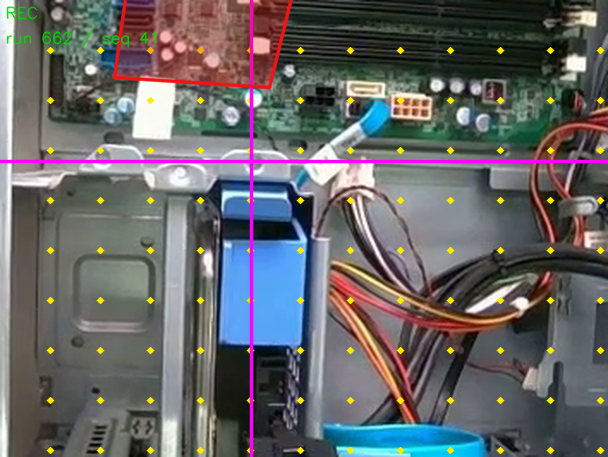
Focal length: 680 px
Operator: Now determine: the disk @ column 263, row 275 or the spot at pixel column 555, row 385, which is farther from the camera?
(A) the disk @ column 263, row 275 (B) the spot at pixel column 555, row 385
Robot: B
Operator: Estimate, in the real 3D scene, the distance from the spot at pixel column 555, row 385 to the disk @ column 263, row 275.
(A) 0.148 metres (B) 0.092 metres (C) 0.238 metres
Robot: C
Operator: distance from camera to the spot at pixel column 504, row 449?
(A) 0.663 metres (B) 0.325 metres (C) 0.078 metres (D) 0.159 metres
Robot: B
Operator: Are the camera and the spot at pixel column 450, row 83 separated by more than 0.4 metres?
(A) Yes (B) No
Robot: B
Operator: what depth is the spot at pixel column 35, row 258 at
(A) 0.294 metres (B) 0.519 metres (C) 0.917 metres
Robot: A
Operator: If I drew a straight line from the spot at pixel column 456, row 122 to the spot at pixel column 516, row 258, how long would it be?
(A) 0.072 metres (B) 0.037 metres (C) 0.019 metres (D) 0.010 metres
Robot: A
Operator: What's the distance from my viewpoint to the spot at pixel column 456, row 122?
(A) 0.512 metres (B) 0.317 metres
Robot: B
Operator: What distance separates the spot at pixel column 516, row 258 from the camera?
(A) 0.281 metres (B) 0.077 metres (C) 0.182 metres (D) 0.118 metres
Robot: A
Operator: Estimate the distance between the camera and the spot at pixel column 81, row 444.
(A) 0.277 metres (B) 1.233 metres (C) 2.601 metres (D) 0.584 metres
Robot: A
